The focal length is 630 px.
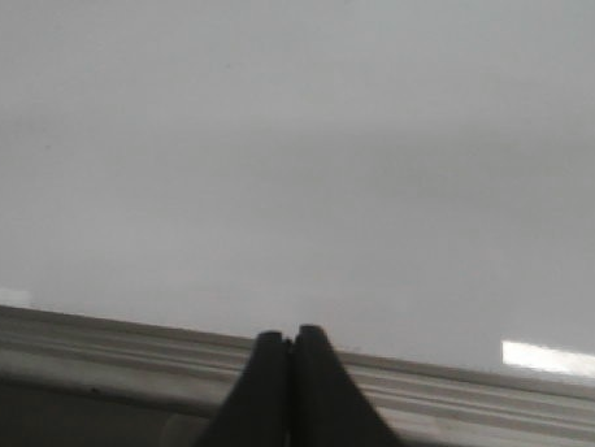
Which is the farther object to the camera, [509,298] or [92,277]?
[92,277]

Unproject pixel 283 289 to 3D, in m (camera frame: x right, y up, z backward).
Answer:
(-0.005, -0.024, -0.232)

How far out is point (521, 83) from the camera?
0.21 meters

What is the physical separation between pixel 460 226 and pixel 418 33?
0.07 metres

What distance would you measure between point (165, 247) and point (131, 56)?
0.07 meters

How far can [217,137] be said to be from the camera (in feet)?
0.76

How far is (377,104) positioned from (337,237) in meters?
0.05

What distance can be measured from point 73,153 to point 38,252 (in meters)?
0.04

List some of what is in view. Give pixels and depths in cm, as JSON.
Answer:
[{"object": "rail", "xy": [551, 408], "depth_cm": 21.3}]

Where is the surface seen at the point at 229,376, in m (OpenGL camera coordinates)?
(-0.025, -0.055, -0.233)

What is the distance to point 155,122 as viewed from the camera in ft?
0.77

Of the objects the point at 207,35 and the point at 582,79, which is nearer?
the point at 582,79

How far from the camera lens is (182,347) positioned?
0.782ft

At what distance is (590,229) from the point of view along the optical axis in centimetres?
21.0

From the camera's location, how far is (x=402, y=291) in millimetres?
223

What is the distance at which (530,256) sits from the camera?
21.4 cm

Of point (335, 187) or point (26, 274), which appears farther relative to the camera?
point (26, 274)

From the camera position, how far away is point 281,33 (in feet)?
0.73
